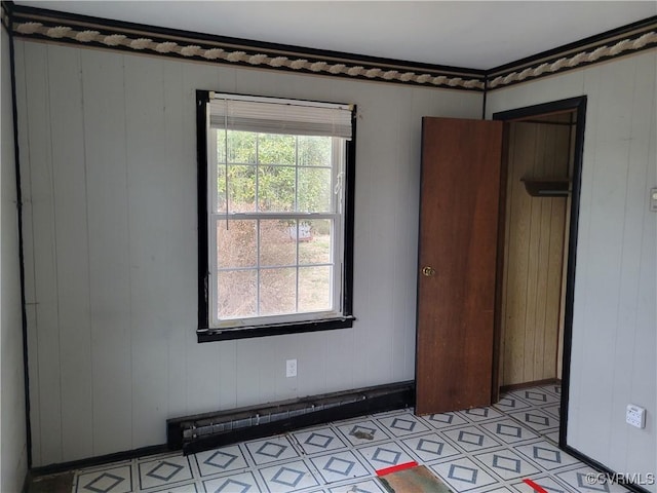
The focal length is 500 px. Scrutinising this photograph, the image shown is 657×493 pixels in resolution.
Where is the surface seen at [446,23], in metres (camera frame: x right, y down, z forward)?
(0.60, -1.14, 2.56)

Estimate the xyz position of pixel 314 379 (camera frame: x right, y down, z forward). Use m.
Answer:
(-0.09, 0.88, 3.31)

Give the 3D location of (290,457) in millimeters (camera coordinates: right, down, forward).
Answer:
(-221, 1214, 2873)

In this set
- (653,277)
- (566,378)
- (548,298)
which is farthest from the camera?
(548,298)

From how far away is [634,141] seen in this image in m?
2.58

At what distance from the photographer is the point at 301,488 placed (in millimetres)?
2564

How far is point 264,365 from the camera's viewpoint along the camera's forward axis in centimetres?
315

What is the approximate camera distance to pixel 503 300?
3814mm

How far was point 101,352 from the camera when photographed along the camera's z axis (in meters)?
2.74

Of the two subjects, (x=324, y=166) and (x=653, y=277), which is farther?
(x=324, y=166)

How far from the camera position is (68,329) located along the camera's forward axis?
2658 millimetres

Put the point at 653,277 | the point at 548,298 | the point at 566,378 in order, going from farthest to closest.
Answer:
the point at 548,298 → the point at 566,378 → the point at 653,277

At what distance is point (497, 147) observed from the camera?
11.2ft

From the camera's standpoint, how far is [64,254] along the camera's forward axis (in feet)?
8.59

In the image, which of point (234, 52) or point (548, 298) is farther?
point (548, 298)

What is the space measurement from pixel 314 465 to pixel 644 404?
176cm

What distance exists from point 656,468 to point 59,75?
11.8ft

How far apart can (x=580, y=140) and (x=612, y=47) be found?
0.50 metres

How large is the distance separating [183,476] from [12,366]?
1.03 m

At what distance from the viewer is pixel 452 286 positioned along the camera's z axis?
3445 mm

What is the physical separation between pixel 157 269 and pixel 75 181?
0.63 metres

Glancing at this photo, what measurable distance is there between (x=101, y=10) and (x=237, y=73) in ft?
2.49
